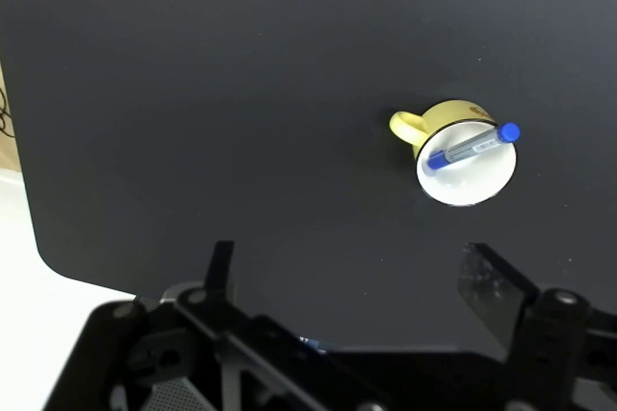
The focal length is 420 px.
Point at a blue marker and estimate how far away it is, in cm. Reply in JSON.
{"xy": [500, 136], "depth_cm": 37.6}
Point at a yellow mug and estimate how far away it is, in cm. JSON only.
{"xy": [413, 127], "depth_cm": 46.1}
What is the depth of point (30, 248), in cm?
138.5
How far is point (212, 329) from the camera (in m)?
0.099
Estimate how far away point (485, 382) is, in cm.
8.6
